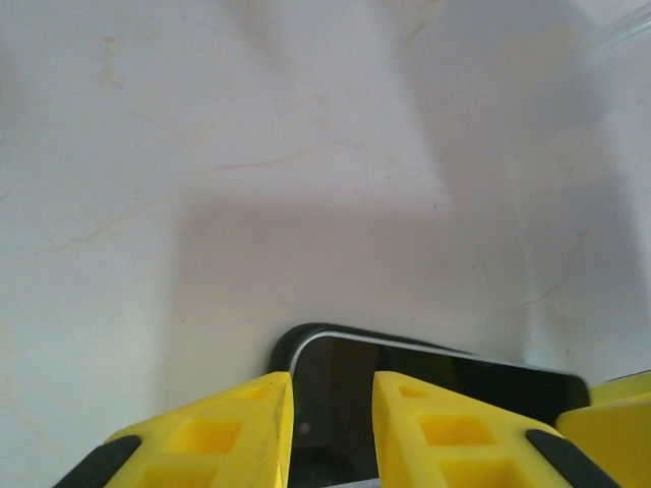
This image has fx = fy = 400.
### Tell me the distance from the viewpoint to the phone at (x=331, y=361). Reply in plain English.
Its depth is about 12.6 centimeters.

